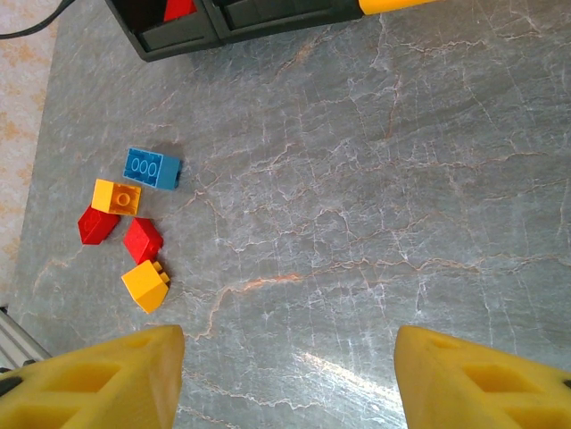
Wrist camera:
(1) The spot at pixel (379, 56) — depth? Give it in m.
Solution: about 0.225 m
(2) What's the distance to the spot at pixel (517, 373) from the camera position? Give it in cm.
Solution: about 6.8 cm
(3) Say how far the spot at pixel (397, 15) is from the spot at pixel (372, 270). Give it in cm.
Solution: about 16.2 cm
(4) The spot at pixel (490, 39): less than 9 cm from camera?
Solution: nope
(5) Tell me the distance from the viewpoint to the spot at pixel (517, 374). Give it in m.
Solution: about 0.067 m
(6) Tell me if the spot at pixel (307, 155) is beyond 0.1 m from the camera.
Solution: yep
